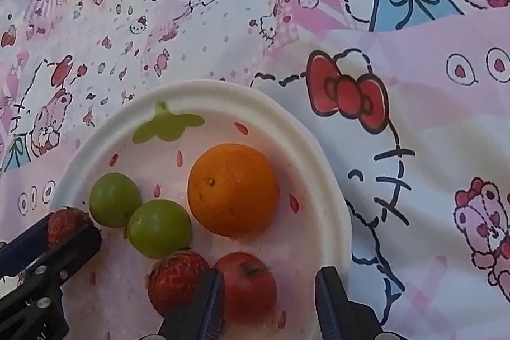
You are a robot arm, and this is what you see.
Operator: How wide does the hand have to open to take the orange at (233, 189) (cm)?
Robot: Probably around 4 centimetres.
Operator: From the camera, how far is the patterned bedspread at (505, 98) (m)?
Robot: Roughly 0.12 metres.
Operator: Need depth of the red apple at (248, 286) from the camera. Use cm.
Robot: Around 14 centimetres.
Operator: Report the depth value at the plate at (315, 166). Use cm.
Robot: I'd estimate 14 centimetres.
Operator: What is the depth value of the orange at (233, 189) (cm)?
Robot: The orange at (233, 189) sits about 14 centimetres away.
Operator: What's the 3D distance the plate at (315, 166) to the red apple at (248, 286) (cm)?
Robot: 6 centimetres
